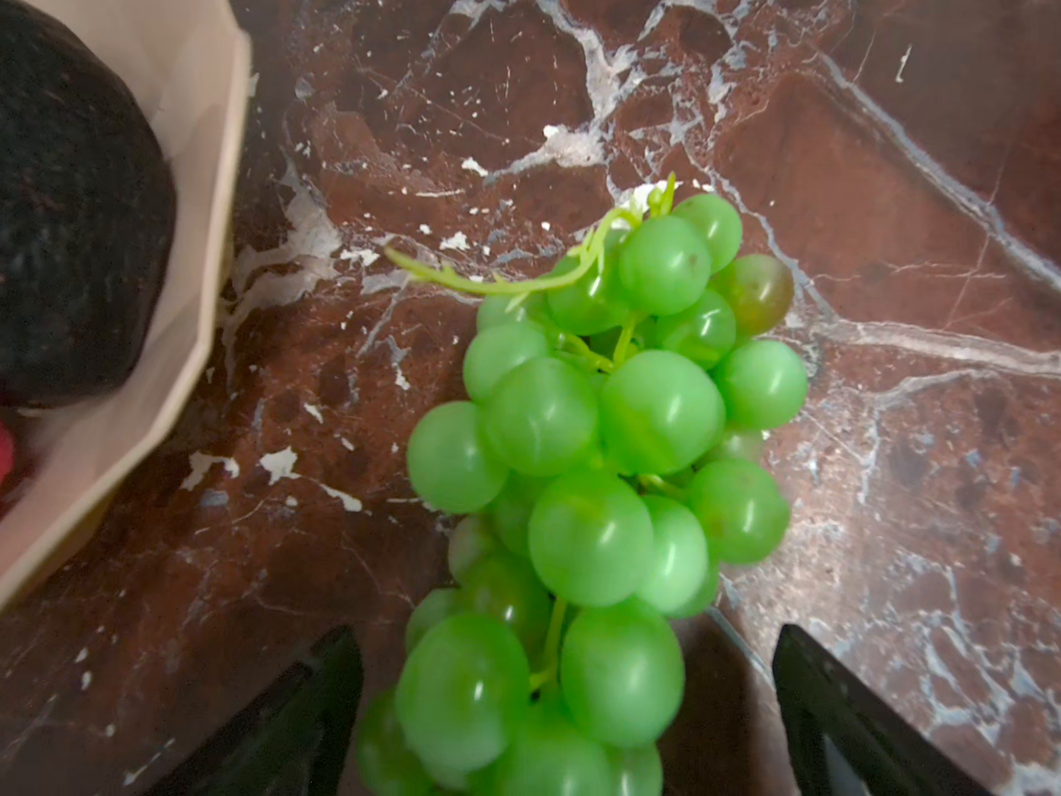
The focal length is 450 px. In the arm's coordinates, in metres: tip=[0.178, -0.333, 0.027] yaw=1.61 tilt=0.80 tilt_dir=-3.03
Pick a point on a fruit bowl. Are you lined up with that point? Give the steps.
Fruit bowl: at (173, 45)
Spot straight below the gripper: (563, 654)
Gap right in the image ≈ -0.106 m
Gap up in the image ≈ 0.144 m
Image right, in the arm's axes = (cos(yaw), sin(yaw)) = (cos(1.61), sin(1.61)) = (-0.039, 0.999)
Image up, in the arm's axes = (-sin(yaw), cos(yaw)) = (-0.999, -0.039)
Move = gap right * image right + gap up * image up = -0.106 * (-0.039, 0.999) + 0.144 * (-0.999, -0.039) = (-0.140, -0.112) m
Goal = tip + move = (0.178, -0.333) + (-0.140, -0.112) = (0.038, -0.445) m
Distance to move = sqrt((-0.140)^2 + (-0.112)^2) = 0.179 m
Lined up (within 0.02 m)? 0.179 >= 0.02, so no
